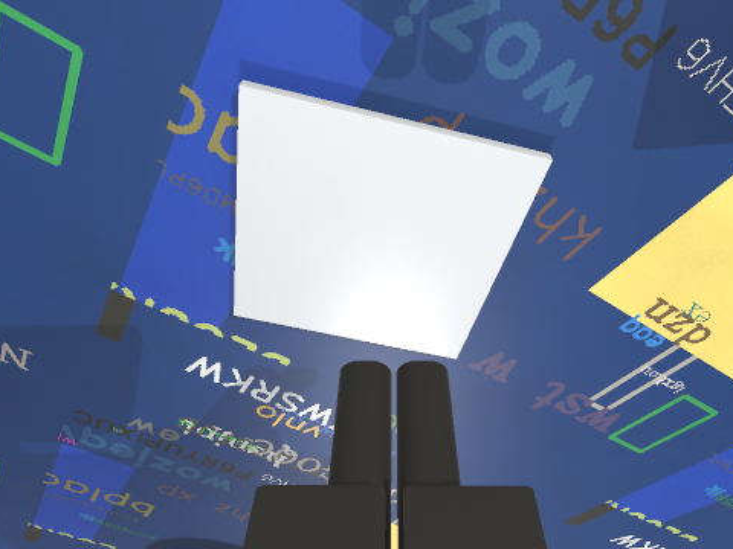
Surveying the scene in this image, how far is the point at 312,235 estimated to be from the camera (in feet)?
0.448

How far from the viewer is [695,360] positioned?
159 mm

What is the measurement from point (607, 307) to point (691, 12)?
83 mm

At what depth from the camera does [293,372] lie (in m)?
0.182

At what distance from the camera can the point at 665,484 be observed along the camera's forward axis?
0.687 feet

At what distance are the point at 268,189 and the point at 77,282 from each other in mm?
81

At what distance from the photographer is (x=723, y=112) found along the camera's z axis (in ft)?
0.352

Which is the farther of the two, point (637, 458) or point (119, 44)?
point (637, 458)

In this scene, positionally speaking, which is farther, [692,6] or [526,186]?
[526,186]

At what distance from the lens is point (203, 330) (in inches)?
6.75

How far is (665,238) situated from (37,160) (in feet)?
0.569

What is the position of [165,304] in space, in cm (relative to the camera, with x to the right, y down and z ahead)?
(-6.8, 1.0, 16.5)

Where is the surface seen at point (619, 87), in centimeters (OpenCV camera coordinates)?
(5.7, -4.2, 10.6)

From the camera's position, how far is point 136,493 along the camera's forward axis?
0.258 m

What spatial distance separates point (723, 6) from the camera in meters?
0.095

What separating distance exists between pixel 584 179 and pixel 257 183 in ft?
0.279
